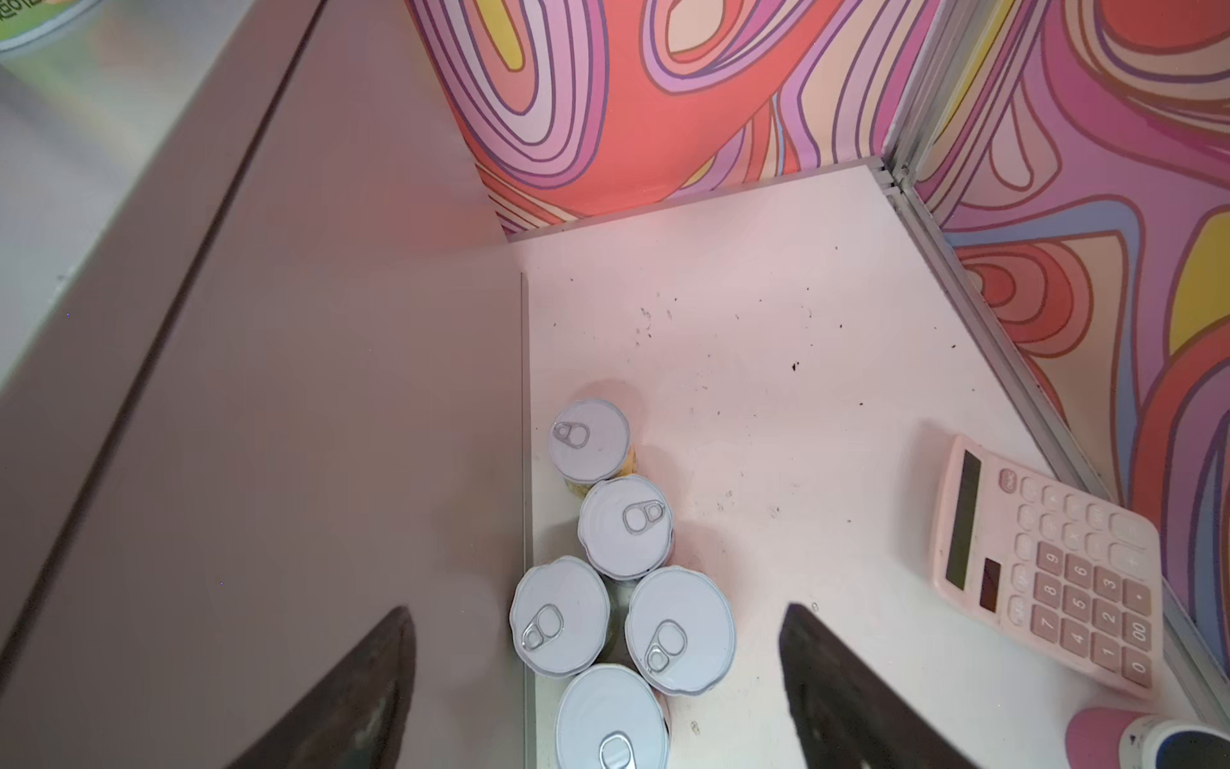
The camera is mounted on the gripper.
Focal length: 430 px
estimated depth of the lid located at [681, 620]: 30 centimeters
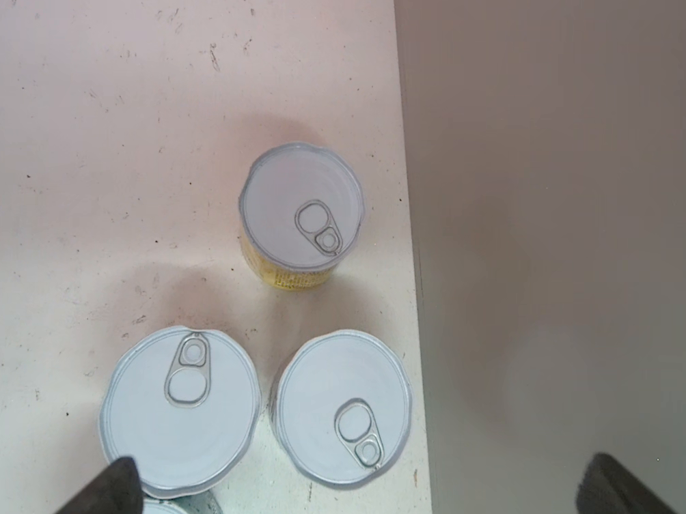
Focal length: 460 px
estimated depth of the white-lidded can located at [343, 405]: 24 centimeters
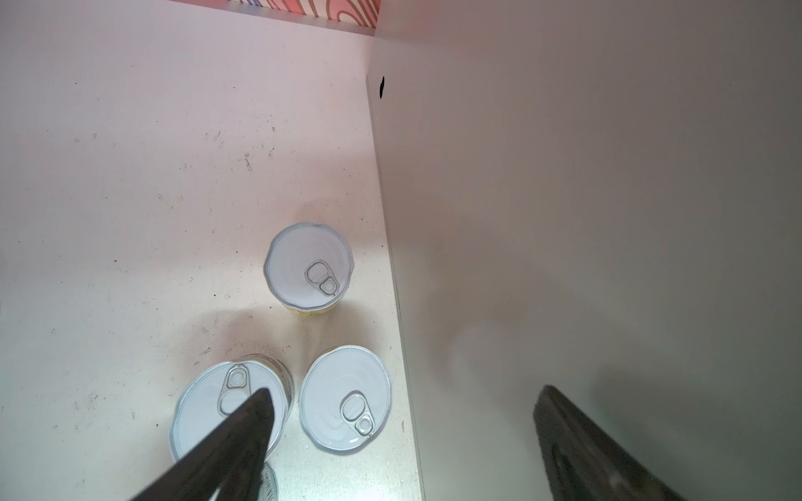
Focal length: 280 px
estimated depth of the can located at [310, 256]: 25 centimeters
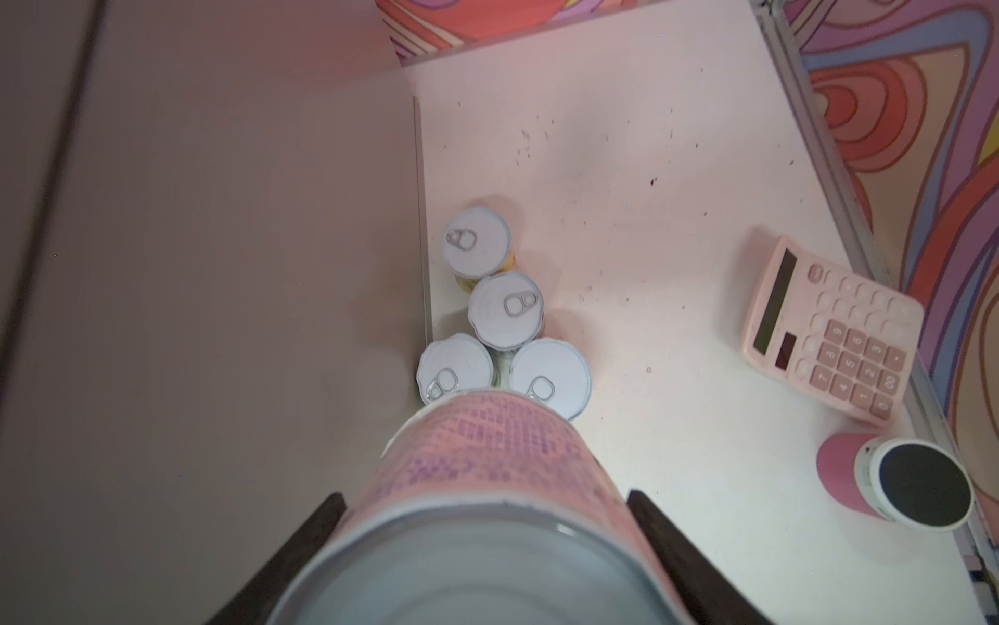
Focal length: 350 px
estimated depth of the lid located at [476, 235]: 37 centimeters
